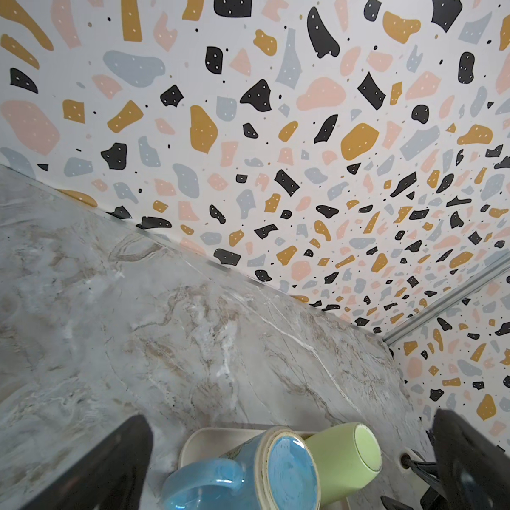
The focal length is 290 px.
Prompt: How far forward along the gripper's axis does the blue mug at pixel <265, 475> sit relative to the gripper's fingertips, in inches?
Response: 3.3 inches

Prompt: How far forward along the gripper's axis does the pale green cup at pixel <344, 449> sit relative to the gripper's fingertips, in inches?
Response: 6.6 inches

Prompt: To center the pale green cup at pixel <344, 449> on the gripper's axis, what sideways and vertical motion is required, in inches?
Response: 2.7 inches right / 10.5 inches down

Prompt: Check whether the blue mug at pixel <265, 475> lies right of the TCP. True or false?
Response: false

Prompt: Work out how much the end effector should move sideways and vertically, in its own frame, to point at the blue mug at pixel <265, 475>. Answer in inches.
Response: 0.8 inches left / 6.7 inches down

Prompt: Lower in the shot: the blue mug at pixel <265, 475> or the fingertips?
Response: the blue mug at pixel <265, 475>

